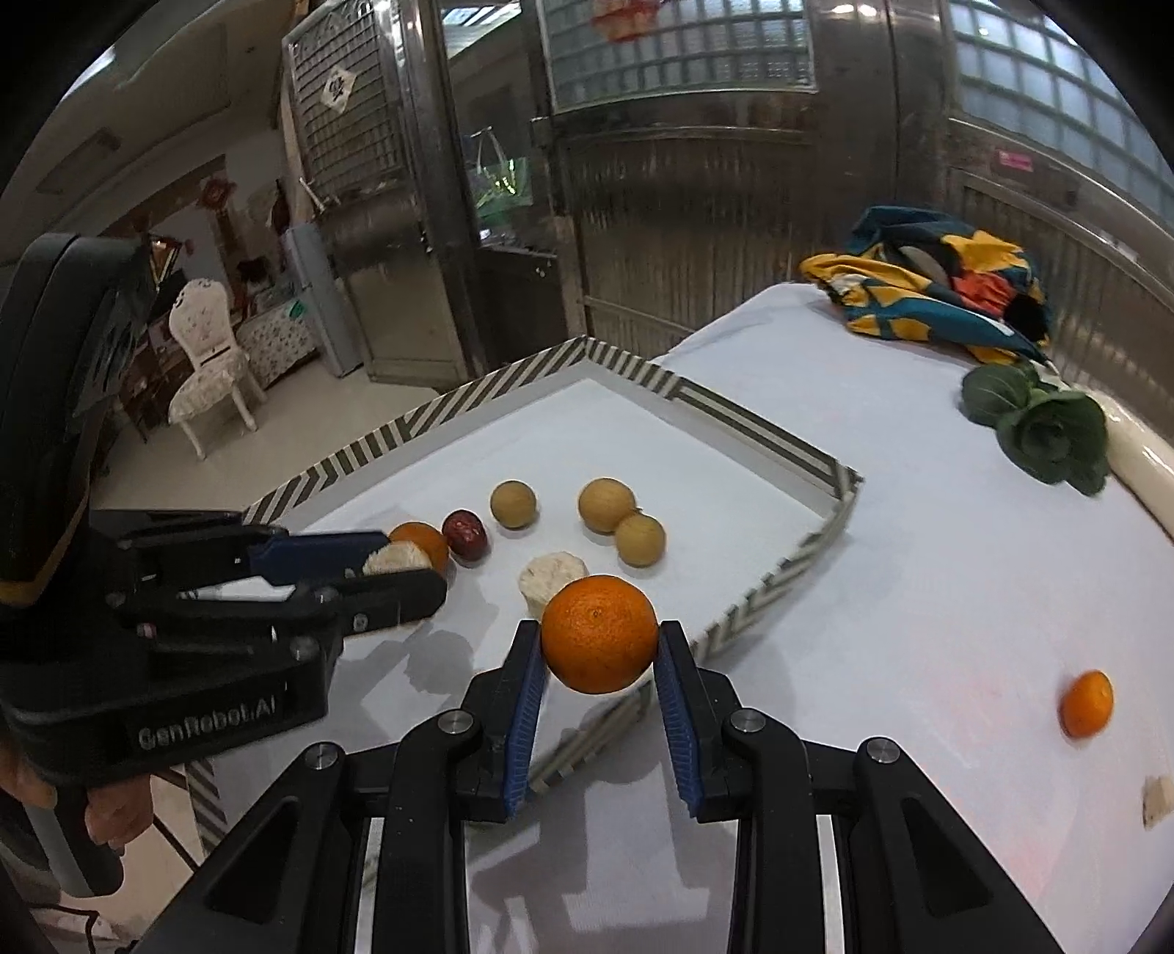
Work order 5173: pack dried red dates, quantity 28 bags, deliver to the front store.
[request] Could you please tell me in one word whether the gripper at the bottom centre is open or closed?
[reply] Open
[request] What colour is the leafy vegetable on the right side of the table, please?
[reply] Dark green
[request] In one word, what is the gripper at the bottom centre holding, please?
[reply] Orange
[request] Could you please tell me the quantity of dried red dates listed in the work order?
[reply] The work order lists 28 bags of dried red dates.
